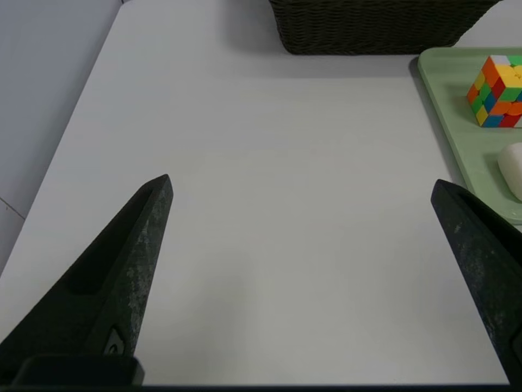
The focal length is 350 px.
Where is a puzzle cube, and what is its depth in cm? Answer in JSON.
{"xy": [515, 87], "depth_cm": 34.7}
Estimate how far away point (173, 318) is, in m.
0.276
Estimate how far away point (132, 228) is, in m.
0.093
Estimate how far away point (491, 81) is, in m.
0.369
